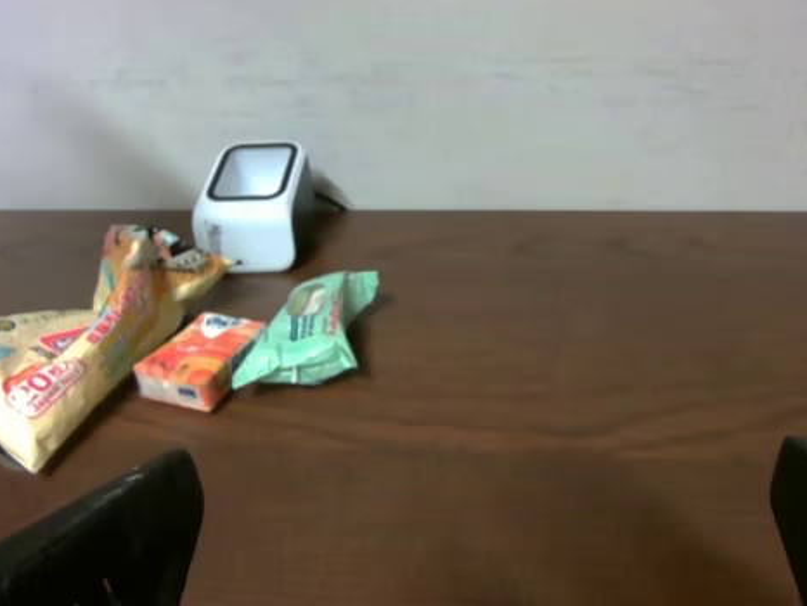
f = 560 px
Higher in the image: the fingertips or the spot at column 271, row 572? The fingertips
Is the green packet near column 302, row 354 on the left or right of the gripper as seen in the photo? Left
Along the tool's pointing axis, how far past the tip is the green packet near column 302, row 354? About 23.3 centimetres
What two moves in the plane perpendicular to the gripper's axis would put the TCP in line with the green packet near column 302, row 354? 11.1 centimetres left; 11.1 centimetres down
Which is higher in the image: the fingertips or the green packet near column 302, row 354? The green packet near column 302, row 354
